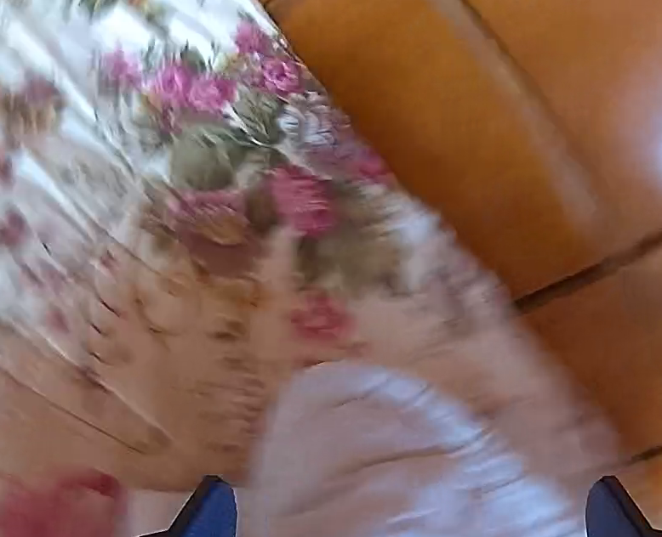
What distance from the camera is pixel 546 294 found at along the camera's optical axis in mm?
532

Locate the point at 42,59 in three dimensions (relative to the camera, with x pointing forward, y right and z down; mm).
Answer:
(231, -154, -113)

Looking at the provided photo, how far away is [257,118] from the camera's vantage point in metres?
0.327

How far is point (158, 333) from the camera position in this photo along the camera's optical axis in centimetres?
22.2

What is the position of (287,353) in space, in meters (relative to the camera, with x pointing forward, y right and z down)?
(0.274, -0.023, 0.044)

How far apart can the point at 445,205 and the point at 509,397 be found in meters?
0.190

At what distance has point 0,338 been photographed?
16.8 centimetres

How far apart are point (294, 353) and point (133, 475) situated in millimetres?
118

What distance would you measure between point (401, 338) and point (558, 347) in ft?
1.034

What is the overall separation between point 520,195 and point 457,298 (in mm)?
126

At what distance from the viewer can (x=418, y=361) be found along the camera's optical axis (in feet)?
1.165

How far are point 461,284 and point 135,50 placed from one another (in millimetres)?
319

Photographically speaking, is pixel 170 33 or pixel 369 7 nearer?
pixel 170 33

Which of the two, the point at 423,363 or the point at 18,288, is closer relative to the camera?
the point at 18,288

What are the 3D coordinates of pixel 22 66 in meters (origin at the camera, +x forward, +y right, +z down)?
(0.220, -0.159, -0.107)

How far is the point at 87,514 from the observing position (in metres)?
0.159

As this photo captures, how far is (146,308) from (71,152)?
0.086 metres

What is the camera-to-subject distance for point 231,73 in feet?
1.090

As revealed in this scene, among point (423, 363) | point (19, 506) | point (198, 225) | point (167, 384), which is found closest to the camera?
point (19, 506)

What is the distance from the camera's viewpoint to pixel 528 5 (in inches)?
14.14

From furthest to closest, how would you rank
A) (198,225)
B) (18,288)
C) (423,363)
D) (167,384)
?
(423,363) > (198,225) > (167,384) > (18,288)

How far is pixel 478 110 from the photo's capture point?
1.401ft

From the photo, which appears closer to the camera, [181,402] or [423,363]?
[181,402]
